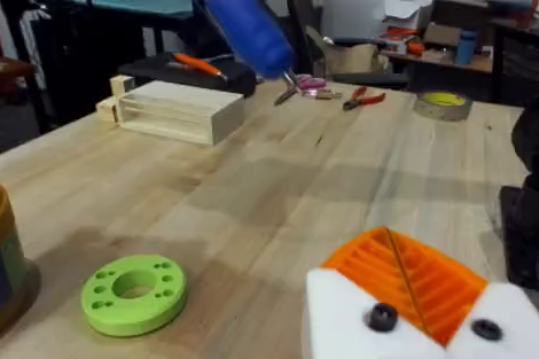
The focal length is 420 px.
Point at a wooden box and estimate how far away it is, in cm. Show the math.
Position in the image: (189, 114)
Endpoints: (117, 102), (242, 122)
Size in the image = sqrt((242 - 117)**2 + (122 - 102)**2) = 127 px
Physical size ~ 21.2 cm
Distance = focal length * physical size / size in the image = 420 * 21.2 / 127 = 70.1 cm
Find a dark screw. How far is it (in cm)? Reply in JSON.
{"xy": [383, 314], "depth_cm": 11.0}
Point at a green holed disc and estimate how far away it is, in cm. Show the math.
Position in the image: (133, 293)
Endpoints: (81, 295), (185, 295)
Size in the image = 185 - 81 = 104 px
Physical size ~ 8.7 cm
Distance = focal length * physical size / size in the image = 420 * 8.7 / 104 = 35.1 cm
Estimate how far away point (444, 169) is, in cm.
62.0
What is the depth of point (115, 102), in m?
0.723
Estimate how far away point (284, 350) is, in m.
0.341
